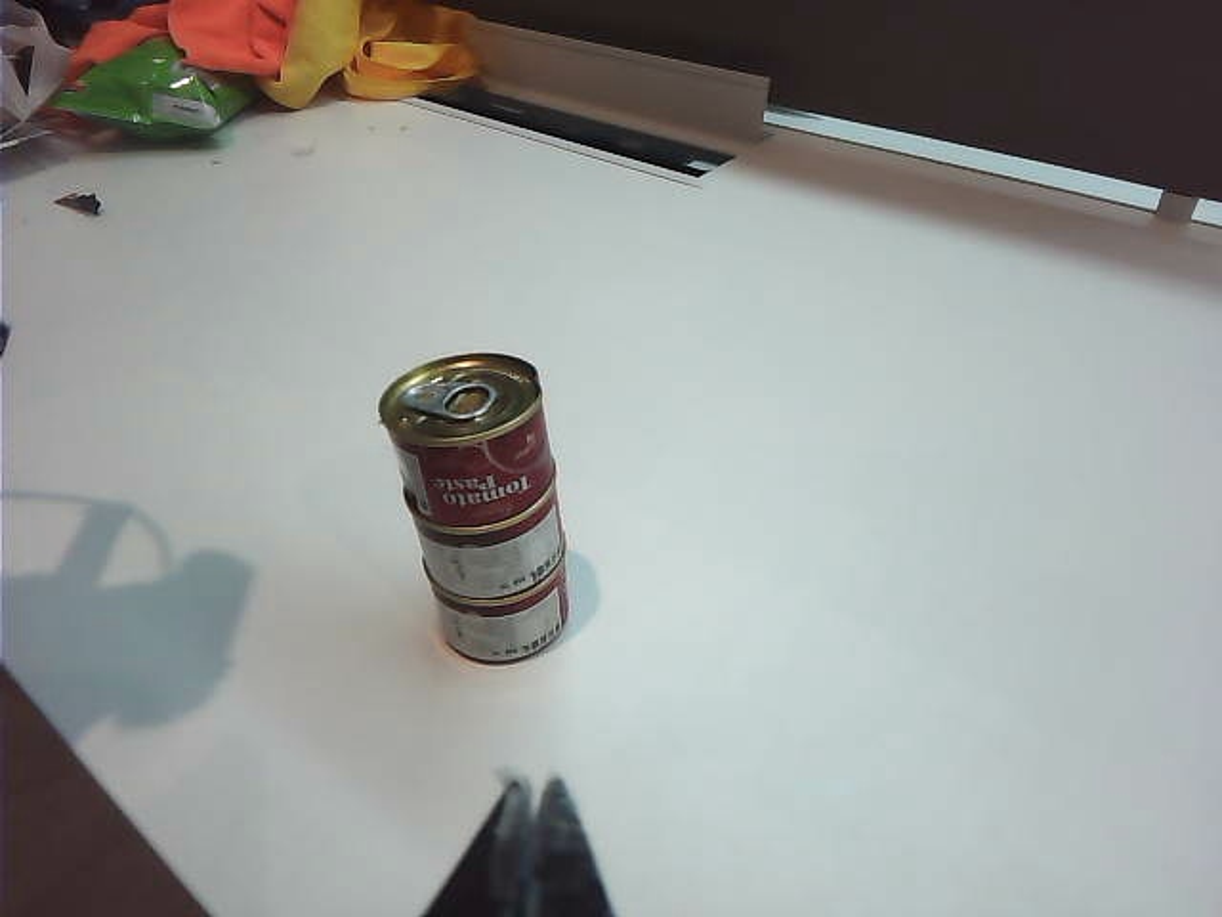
Q1. Ranking the red can at (464, 415) and the white platform by distance from the camera, which comes out farther?
A1. the white platform

Q2. the red can at (464, 415) how wide
A2. about 48 millimetres

Q3. Report the point-to-point distance between the white platform at (884, 409) and the red can at (464, 415).
A3. about 256 millimetres

